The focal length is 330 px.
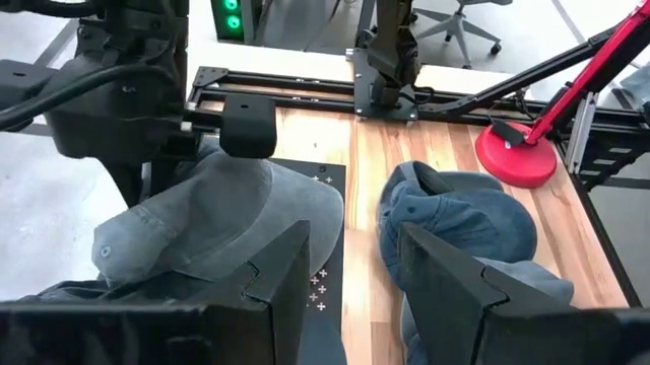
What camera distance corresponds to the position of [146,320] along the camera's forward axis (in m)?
0.035

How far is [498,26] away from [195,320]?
309.0 cm

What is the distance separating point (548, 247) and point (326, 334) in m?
0.455

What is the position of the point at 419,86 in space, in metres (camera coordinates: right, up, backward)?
(0.195, 0.208, -0.690)

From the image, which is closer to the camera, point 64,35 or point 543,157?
point 543,157

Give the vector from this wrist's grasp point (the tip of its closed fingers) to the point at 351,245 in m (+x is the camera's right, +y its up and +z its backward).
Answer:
(0.028, -0.076, -0.404)

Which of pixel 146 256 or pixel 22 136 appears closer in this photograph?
pixel 146 256

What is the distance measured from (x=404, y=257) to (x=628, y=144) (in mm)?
874

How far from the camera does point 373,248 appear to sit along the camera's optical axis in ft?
1.690

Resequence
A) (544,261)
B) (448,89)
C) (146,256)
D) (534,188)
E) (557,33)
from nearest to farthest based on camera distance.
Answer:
(146,256)
(544,261)
(534,188)
(448,89)
(557,33)

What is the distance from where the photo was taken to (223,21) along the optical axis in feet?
6.407

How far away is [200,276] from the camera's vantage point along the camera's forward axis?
0.266 m

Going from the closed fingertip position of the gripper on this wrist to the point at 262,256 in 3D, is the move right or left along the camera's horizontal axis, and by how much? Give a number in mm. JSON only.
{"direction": "left", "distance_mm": 25}

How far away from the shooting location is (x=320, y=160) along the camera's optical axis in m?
0.600

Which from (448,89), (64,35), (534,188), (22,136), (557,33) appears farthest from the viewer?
(557,33)

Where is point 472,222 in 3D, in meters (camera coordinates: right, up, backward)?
(0.210, -0.054, -0.472)

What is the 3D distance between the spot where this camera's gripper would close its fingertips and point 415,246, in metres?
0.025

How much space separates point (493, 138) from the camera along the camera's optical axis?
63.3 cm

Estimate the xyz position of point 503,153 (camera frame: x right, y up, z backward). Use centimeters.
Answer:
(33.1, 6.0, -61.5)

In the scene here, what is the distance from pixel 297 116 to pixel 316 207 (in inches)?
15.39

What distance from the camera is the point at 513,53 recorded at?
233.7 cm

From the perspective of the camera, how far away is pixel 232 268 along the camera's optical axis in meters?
0.276

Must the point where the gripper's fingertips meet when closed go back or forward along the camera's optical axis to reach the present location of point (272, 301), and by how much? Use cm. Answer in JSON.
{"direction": "back", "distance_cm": 5.0}

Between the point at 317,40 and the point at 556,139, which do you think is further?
the point at 317,40

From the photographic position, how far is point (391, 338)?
17.51 inches

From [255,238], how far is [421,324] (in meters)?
0.214

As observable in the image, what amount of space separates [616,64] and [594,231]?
285mm
